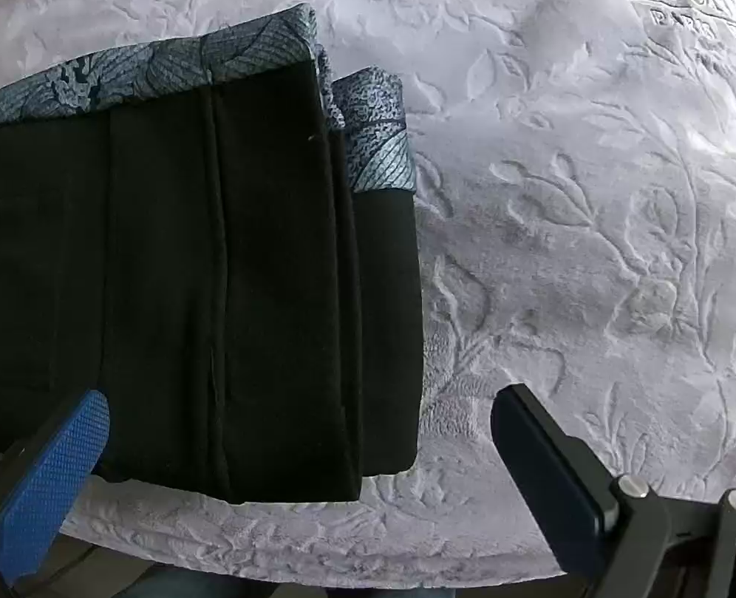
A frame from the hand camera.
- Could you estimate how far the spot at (502,538) is from the camera?
- 18.9 cm
- Could you estimate how far the spot at (429,313) is from the camera?
- 19.5 cm
- Could you estimate how far the spot at (65,342) is from the camera?
- 15.0 cm
- Could you estimate how far the spot at (233,157) is from the camera?
- 15.1 cm
- Could you estimate how far the spot at (505,15) is from the camera?
- 19.8 cm
- Could you estimate how far the spot at (240,318) is from the camera?
- 15.1 cm
